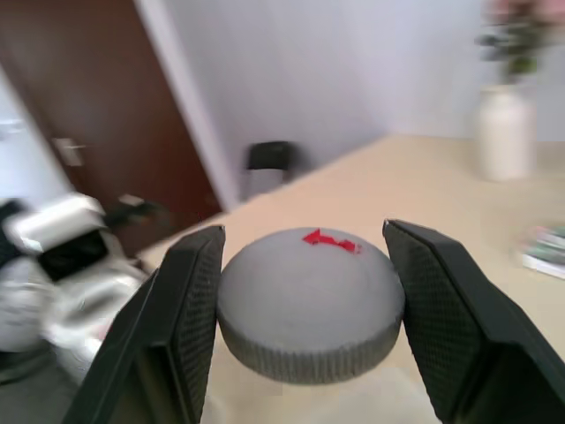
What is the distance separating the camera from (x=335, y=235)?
10.2 centimetres

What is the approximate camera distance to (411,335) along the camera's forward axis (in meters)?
0.083

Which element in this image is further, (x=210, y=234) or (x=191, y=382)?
(x=210, y=234)

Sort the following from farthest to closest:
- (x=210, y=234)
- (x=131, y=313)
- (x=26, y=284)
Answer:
(x=26, y=284)
(x=210, y=234)
(x=131, y=313)

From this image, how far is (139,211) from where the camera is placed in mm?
243

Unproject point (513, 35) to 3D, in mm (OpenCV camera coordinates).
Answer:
(341, -250, 499)

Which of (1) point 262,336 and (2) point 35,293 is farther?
(2) point 35,293

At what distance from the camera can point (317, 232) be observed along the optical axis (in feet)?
0.340

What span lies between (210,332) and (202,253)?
18mm

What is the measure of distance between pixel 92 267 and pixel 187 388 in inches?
7.67

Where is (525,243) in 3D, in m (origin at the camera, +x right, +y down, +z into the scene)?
(0.272, 0.038, 0.376)

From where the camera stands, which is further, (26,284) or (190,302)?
(26,284)

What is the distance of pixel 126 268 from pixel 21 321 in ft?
0.416

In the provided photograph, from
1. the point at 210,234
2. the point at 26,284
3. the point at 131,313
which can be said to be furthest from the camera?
the point at 26,284

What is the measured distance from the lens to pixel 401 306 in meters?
0.083

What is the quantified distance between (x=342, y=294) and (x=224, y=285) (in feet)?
0.098

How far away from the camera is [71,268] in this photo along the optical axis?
217 mm

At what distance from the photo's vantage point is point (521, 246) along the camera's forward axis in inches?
15.44

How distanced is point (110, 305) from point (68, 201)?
7.1 centimetres

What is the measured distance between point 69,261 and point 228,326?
0.178 metres

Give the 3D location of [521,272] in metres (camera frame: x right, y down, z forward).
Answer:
(0.255, 0.066, 0.360)

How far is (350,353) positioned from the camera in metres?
0.072

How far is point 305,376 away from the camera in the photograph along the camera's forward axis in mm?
72
